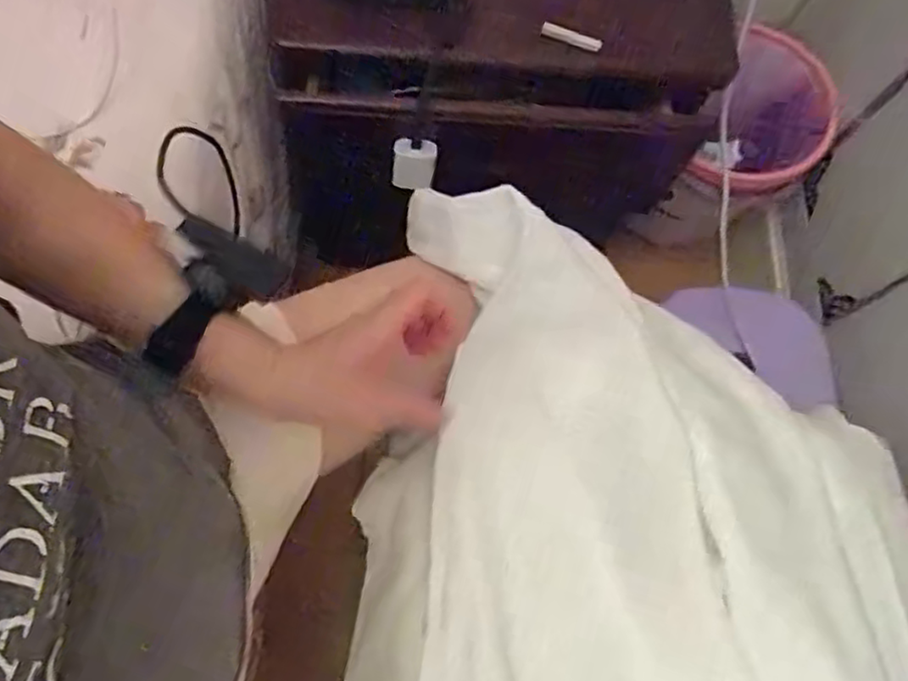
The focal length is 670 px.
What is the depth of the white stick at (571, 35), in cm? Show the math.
Endpoints: (540, 27), (601, 49)
Physical size ≈ 6.1 cm
Size in pixels = √((601 − 540)² + (49 − 27)²) = 65 px
Depth = focal length × physical size ÷ size in pixels = 670 × 6.1 ÷ 65 = 62.9 cm
